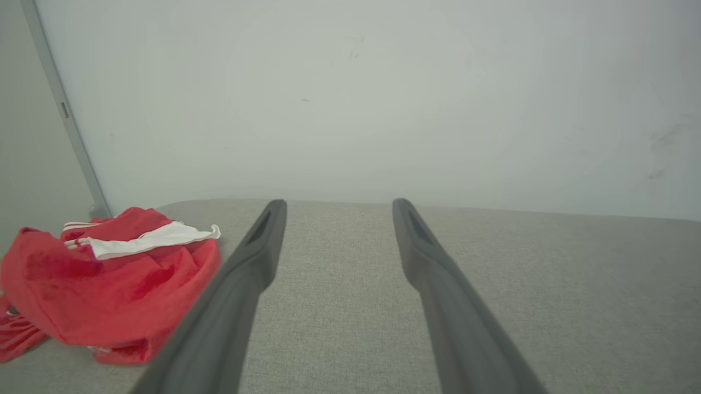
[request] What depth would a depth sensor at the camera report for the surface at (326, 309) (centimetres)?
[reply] About 26.6 cm
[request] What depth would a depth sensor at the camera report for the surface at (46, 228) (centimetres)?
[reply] About 60.1 cm
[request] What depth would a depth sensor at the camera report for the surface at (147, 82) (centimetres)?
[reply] About 60.4 cm
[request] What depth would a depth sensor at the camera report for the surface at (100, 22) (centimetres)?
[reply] About 55.4 cm
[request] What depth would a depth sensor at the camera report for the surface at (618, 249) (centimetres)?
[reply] About 35.4 cm
